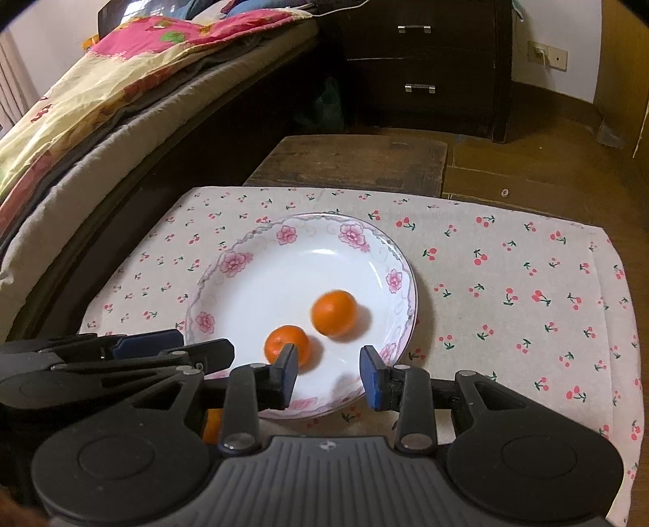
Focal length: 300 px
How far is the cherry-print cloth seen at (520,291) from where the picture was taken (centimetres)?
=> 22
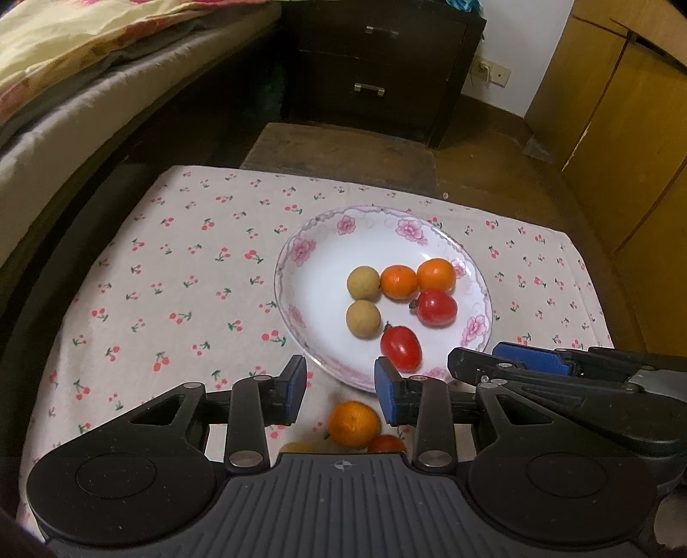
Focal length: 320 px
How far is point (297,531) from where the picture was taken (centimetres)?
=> 4
